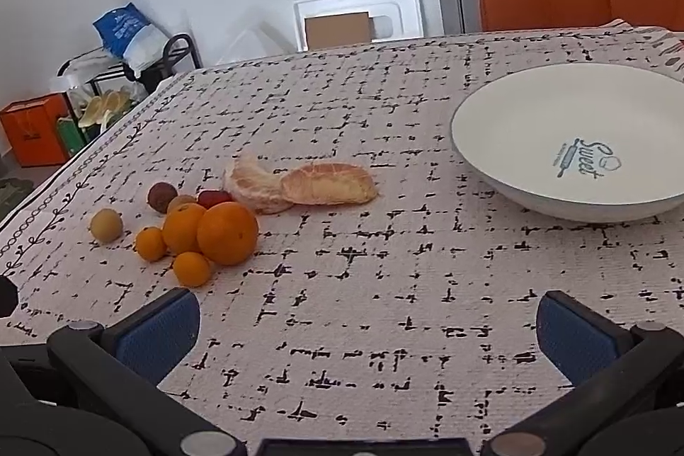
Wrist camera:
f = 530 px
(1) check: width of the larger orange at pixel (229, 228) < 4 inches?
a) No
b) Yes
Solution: b
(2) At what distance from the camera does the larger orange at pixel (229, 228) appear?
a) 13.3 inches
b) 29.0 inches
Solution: a
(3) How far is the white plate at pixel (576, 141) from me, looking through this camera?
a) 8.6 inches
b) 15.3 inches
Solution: b
